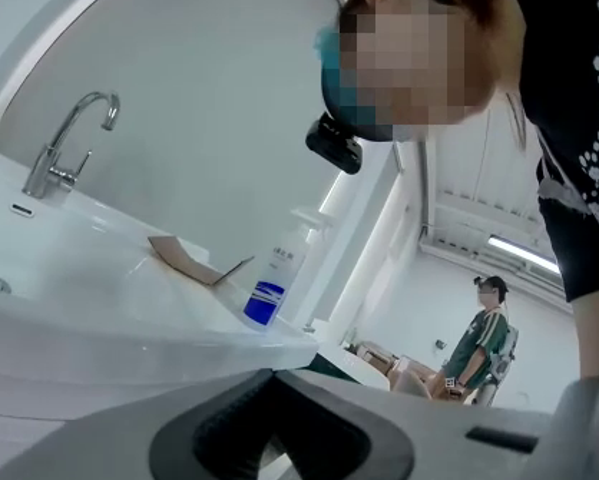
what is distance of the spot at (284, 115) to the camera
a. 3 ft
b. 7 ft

a

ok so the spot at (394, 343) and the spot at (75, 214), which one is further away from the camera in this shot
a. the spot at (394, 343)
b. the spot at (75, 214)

a

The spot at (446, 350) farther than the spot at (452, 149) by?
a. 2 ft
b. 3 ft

b

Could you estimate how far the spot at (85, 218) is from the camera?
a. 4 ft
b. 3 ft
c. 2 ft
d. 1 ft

d

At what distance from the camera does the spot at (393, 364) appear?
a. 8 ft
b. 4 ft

a

